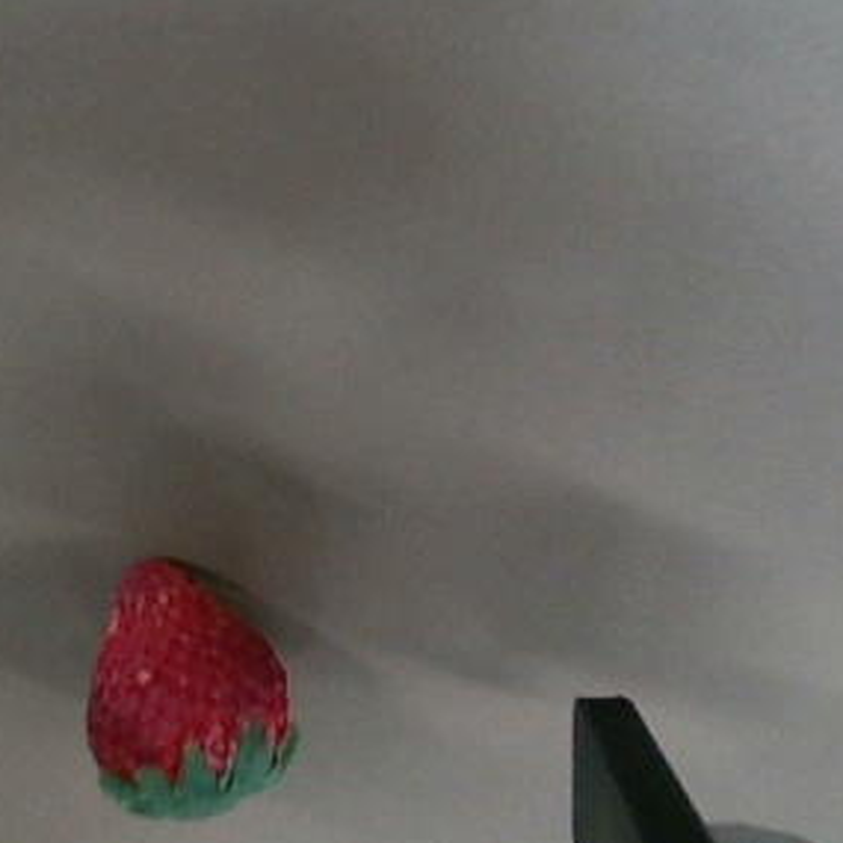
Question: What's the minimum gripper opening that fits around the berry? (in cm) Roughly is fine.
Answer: 3

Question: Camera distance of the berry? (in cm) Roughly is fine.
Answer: 16

